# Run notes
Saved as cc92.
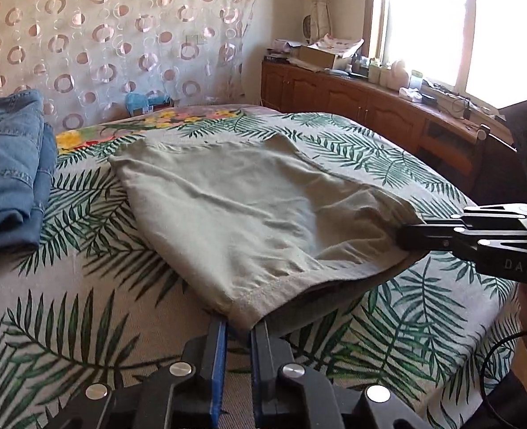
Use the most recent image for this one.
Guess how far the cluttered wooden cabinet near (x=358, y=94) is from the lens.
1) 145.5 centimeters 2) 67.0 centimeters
1)
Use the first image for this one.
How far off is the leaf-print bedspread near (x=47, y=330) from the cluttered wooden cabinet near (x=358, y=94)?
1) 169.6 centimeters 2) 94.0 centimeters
1)
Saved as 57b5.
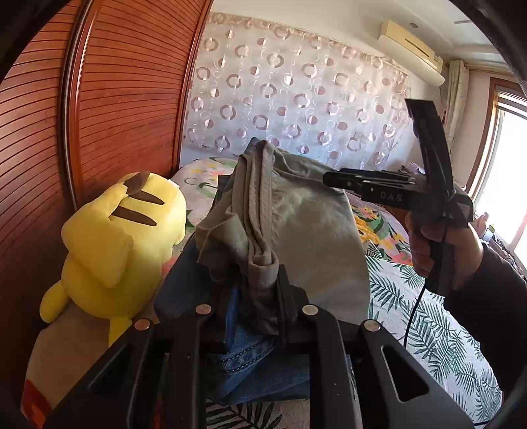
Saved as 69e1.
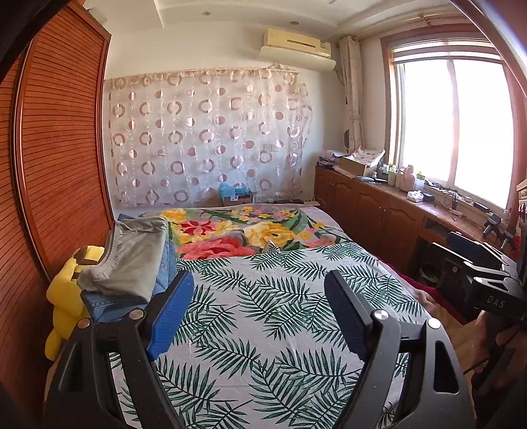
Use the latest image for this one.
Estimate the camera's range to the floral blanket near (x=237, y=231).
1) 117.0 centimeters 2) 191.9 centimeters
1)
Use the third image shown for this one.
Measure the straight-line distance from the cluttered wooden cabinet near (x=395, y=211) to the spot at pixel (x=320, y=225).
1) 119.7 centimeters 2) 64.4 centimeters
2)
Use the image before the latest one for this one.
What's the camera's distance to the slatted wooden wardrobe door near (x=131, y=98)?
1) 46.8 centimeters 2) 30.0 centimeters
1)
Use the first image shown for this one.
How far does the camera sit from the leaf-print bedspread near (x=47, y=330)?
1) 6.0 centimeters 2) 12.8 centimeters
2)
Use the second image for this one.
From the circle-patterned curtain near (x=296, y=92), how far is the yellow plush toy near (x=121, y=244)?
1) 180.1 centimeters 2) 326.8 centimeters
1)
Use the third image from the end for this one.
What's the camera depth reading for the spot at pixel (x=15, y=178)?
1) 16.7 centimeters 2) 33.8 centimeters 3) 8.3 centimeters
1)
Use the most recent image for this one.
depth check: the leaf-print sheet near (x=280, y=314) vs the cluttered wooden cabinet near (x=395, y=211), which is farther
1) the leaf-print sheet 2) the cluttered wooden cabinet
2)
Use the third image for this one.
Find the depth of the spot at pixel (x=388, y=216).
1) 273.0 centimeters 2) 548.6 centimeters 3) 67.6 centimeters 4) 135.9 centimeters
4)
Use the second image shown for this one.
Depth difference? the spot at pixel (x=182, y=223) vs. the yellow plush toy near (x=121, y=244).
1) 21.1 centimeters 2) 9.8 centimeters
1)
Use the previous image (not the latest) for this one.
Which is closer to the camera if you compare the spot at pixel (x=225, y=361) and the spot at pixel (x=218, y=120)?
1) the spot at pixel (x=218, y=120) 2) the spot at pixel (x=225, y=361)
2)
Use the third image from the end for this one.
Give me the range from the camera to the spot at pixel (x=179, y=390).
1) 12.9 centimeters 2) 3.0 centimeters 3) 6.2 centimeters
3)
